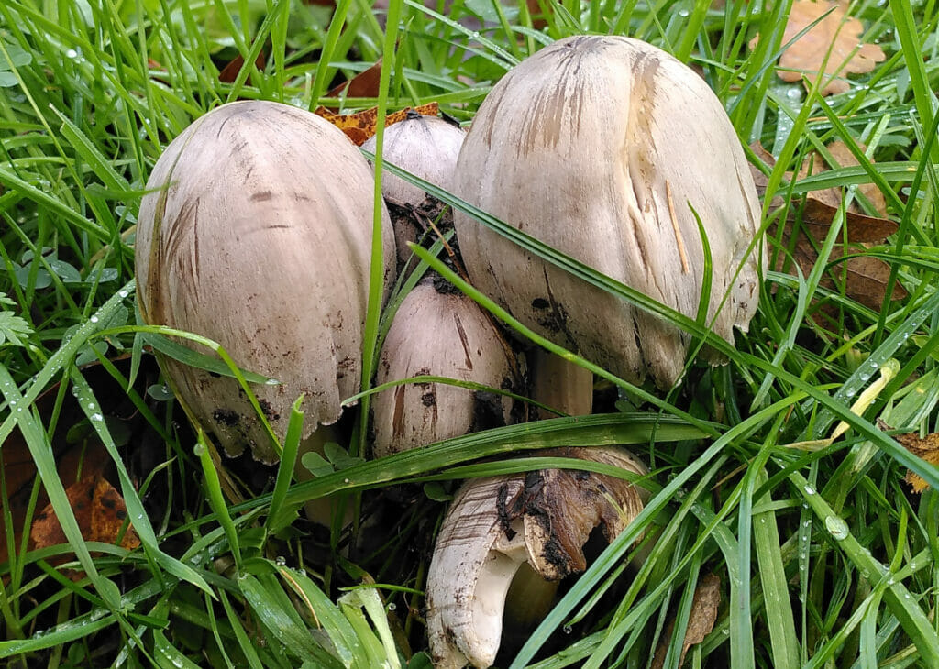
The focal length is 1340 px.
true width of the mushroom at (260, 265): 1.8 in
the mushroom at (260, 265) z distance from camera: 9.3 in
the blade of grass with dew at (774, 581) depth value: 9.4 in
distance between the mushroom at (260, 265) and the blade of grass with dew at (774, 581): 4.2 in
